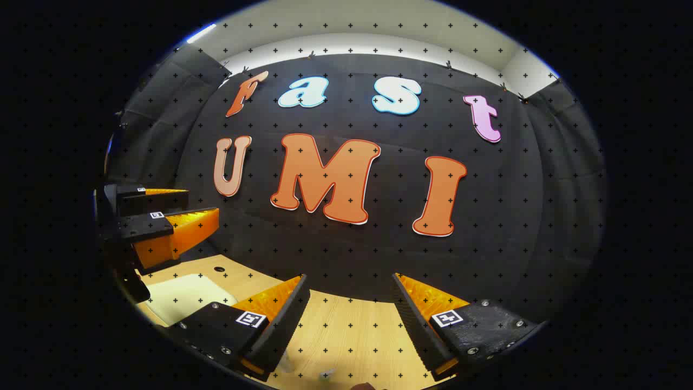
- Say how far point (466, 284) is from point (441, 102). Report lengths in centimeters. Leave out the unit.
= 88.3
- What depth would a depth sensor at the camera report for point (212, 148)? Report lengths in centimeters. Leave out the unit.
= 69.0
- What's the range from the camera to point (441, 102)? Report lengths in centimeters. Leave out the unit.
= 52.4
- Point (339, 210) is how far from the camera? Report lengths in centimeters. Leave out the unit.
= 59.3
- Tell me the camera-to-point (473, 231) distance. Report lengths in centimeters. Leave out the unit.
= 53.5
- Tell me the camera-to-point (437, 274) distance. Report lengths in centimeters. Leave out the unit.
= 56.5
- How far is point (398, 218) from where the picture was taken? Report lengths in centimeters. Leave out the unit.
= 57.3
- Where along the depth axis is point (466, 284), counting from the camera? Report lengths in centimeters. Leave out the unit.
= 54.4
